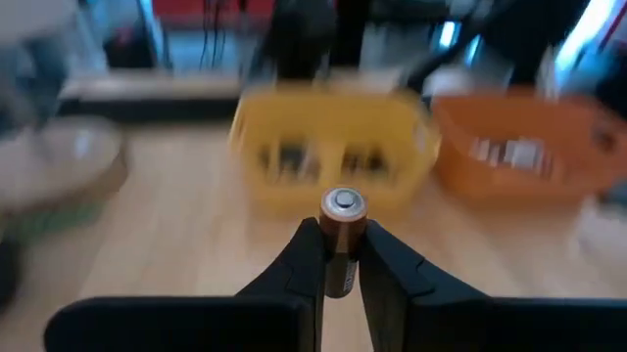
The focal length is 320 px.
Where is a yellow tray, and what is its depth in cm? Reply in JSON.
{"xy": [333, 155], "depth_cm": 40.2}
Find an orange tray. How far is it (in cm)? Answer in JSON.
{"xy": [530, 147], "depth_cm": 41.7}
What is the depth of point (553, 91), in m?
0.461
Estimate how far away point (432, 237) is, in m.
0.318
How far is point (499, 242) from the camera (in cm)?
31.6
